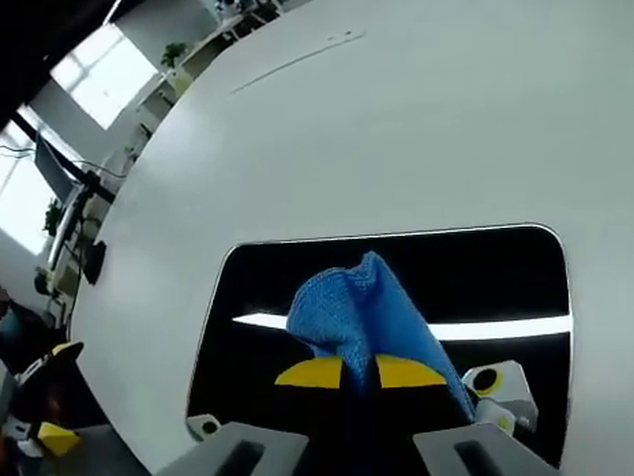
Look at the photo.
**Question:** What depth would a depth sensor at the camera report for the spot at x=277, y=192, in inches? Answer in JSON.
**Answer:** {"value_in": 9.5}

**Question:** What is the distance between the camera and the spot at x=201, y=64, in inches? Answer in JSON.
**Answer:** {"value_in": 129.1}

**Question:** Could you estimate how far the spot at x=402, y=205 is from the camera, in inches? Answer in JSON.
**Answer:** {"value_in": 6.7}

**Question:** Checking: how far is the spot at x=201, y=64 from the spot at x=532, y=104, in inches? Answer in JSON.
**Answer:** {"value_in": 169.8}

